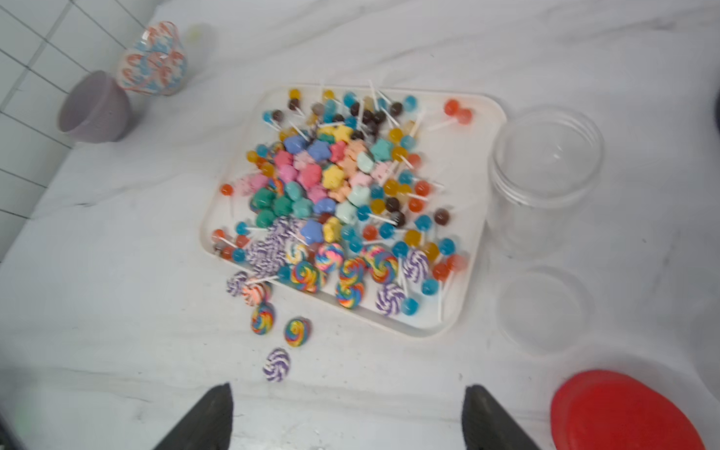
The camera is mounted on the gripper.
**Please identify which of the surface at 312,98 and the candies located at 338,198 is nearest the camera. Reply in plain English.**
Going with the candies located at 338,198.

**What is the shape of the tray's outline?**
Rectangular with rounded corners

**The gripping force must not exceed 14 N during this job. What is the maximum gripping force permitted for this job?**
14 N

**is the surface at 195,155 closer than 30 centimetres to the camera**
no

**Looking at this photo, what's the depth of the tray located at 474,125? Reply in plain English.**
Around 32.2 centimetres.

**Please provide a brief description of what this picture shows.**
The picture shows many small, colourful pieces resembling lollipops and sweets on a pale tray, with a few more lying beside it and a clear jar nearby on a marble-patterned surface.

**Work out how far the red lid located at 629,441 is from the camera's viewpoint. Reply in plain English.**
That's 19.6 centimetres.

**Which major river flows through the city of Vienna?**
The Danube

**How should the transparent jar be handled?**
Grip its sides gently and keep it upright

